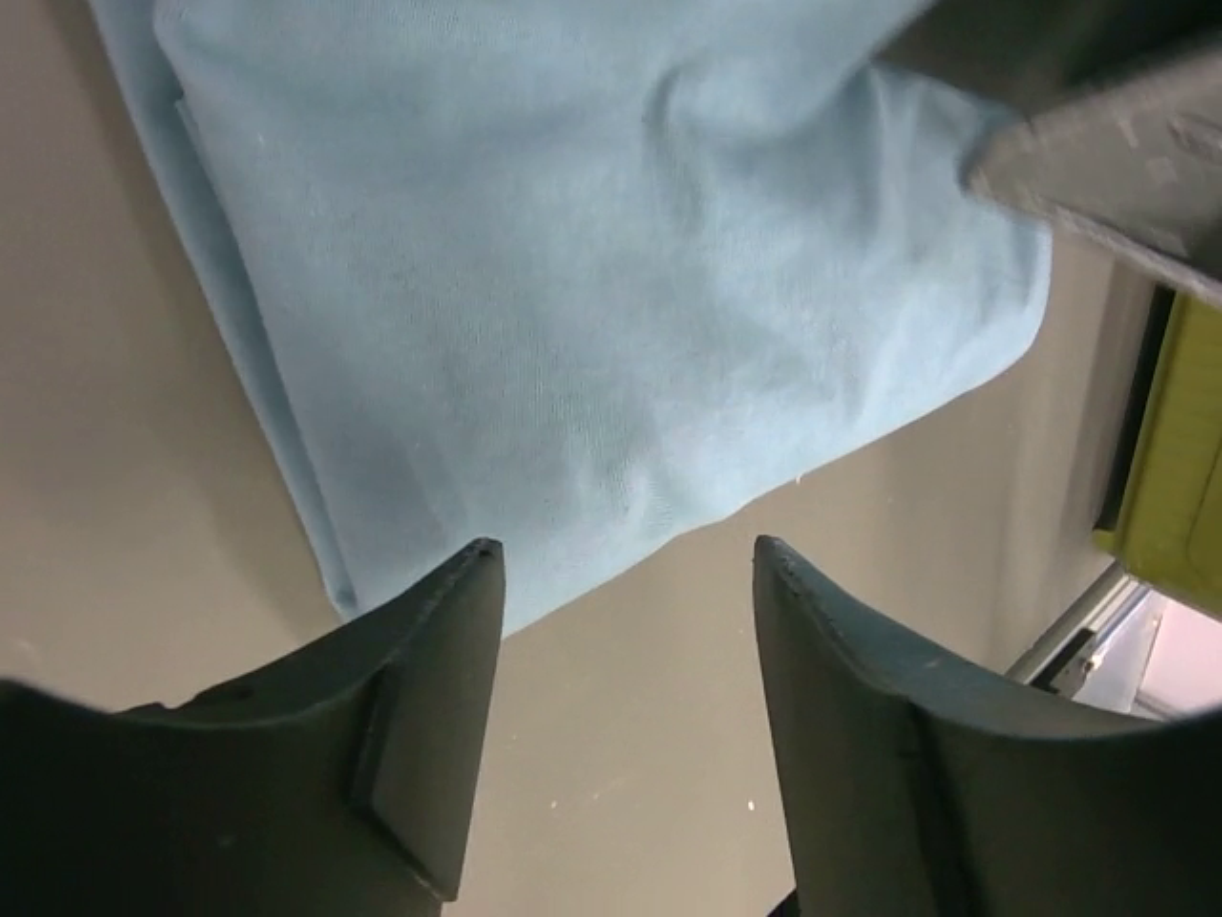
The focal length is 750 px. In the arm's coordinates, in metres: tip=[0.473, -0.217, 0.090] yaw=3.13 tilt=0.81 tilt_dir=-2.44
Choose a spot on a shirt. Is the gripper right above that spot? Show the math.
Shirt: pixel (571, 249)
Spot straight below the gripper: (544, 504)
Error right in the picture ≈ 0.012 m
Error up in the picture ≈ 0.055 m
Picture right, in the arm's axes = (cos(yaw), sin(yaw)) = (cos(3.13), sin(3.13)) = (-1.000, 0.012)
Picture up, in the arm's axes = (-sin(yaw), cos(yaw)) = (-0.012, -1.000)
Move = error right × picture right + error up × picture up = 0.012 × (-1.000, 0.012) + 0.055 × (-0.012, -1.000) = (-0.013, -0.055) m
Target = tip + move = (0.473, -0.217) + (-0.013, -0.055) = (0.460, -0.272) m
Length of the move = √((-0.013)² + (-0.055)²) = 0.057 m
Lined up (within 0.02 m)? 0.057 ≥ 0.02, so no
